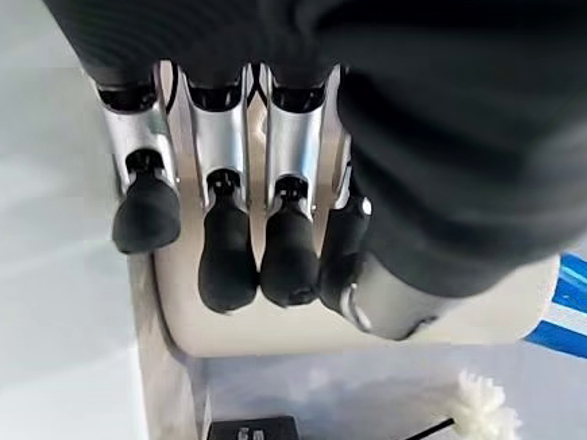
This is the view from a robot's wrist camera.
<question>Looking at this photo, what's the depth of the point at (176, 300) in inches? No need to be exact. Just the number.</question>
<answer>6</answer>
<question>Is the distance from the camera to the point at (134, 412) smaller than the distance from the camera to the point at (15, 29)?</question>
<answer>No</answer>
<question>Is the gap between the camera and the point at (149, 325) smaller than 10 inches?</question>
<answer>Yes</answer>
<question>Checking: how far is the point at (134, 412) from the point at (15, 29) in inches? No need to be exact. Just the number.</question>
<answer>5</answer>
<question>What depth would a depth sensor at the camera report for the point at (45, 42) in inches? No need to be exact. Just the number.</question>
<answer>4</answer>
